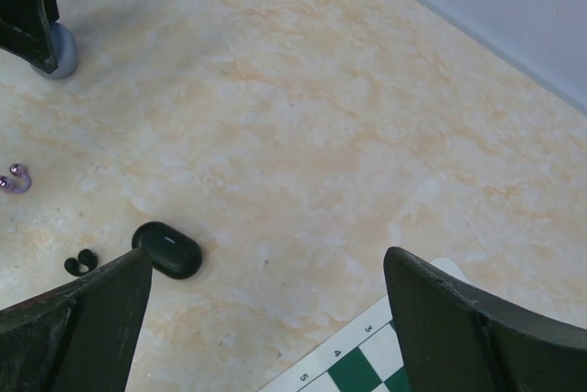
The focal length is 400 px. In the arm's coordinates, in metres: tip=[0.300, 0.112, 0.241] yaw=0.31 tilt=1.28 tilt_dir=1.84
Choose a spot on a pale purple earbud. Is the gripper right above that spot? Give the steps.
Pale purple earbud: at (2, 181)
Spot straight below the gripper: (240, 323)
Offset right in the picture ≈ -0.228 m
Offset up in the picture ≈ 0.122 m
Picture right, in the arm's axes = (cos(yaw), sin(yaw)) = (cos(0.31), sin(0.31)) = (0.952, 0.305)
Picture up, in the arm's axes = (-sin(yaw), cos(yaw)) = (-0.305, 0.952)
Move = offset right × picture right + offset up × picture up = -0.228 × (0.952, 0.305) + 0.122 × (-0.305, 0.952) = (-0.254, 0.047) m
New position = tip + move = (0.300, 0.112) + (-0.254, 0.047) = (0.046, 0.159) m
Distance to move = √((-0.254)² + 0.047²) = 0.258 m
Lined up (within 0.02 m)? 0.258 ≥ 0.02, so no
